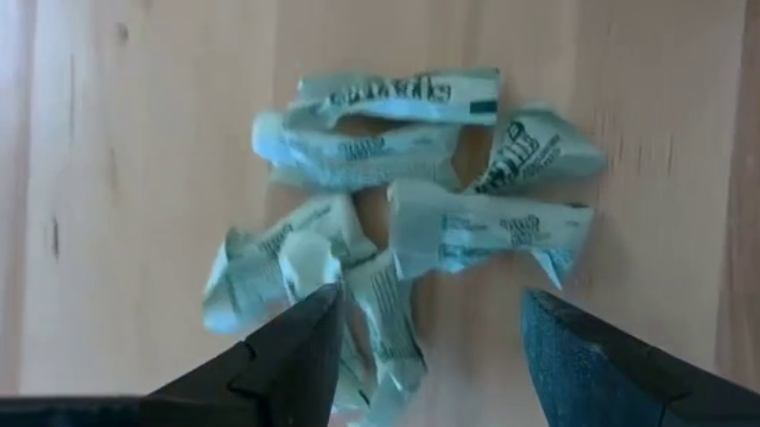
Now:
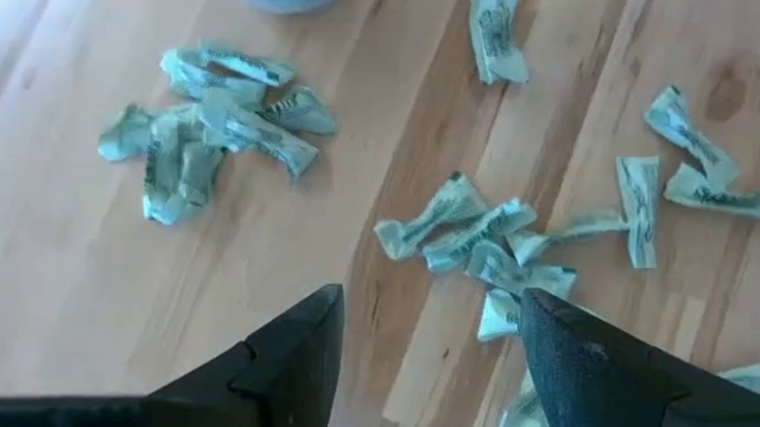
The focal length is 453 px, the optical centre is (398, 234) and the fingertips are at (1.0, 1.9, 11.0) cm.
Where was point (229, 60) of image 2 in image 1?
[378, 104]
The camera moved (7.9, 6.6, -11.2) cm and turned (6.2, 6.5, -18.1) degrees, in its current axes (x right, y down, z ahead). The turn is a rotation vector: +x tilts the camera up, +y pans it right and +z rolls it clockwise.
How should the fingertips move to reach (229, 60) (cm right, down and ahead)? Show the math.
In image 1: (378, 104)
Lens distortion: small
With the camera's turn undone = (378, 104) rotated by (-6.2, -6.5, 18.1) degrees = (361, 147)
Disparity in x = 361 − 229 = 132 px
Pixels from centre = 361 − 398 = -37 px
Depth = (focal length × move right − pixels from centre × move ahead) / disparity = (453 × 7.9 − (-37) × (-11.2)) / 132 = (3578.7 − 414.4) / 132 = 3164.3 / 132 = 24.0 cm
Right of the camera = (x − centre x) × depth / focal length = (229 − 398) × 24.0 / 453 = -9.0 cm
Down from the camera = (y − centre y) × depth / focal length = (60 − 234) × 24.0 / 453 = -9.2 cm
Offset = (right, down, depth) − fingertips = (-9.0, -9.2, 24.0) − (1.0, 1.9, 11.0) = (-10.0, -11.1, 13.0) cm
Is that point where the fingertips would close? no
